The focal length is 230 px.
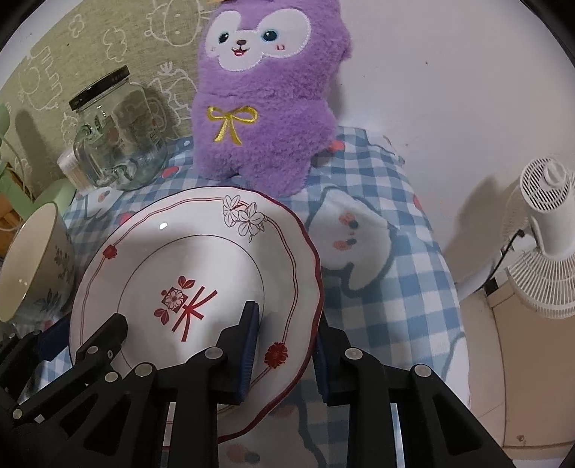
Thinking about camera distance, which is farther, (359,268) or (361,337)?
(359,268)

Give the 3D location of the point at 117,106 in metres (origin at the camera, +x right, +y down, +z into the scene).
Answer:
(-0.160, -0.127, 0.151)

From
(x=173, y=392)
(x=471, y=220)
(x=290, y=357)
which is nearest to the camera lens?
(x=173, y=392)

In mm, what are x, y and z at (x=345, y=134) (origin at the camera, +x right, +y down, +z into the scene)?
(70, -122, 256)

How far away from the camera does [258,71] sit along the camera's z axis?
13.2 centimetres

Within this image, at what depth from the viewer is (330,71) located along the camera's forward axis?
142mm

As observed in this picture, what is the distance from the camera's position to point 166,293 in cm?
13.7

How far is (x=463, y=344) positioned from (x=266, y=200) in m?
0.171

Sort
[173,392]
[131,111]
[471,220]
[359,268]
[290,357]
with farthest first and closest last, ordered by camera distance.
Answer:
[471,220], [131,111], [359,268], [290,357], [173,392]

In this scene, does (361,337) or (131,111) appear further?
(131,111)

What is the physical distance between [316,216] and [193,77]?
220 millimetres

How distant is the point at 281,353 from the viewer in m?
0.095

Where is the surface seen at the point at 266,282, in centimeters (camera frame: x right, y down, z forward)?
(-1.2, 2.7, 12.8)

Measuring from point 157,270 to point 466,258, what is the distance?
2.705ft

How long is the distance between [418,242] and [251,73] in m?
0.172

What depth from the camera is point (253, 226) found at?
146 mm

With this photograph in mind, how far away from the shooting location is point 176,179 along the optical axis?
0.226 metres

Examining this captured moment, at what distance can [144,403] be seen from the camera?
4.6 cm

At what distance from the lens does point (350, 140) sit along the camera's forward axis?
0.820ft

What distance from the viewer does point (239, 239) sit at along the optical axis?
0.491ft

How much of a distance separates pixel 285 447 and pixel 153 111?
33.6 centimetres

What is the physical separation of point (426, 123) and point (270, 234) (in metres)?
0.292

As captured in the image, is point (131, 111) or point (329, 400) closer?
point (329, 400)
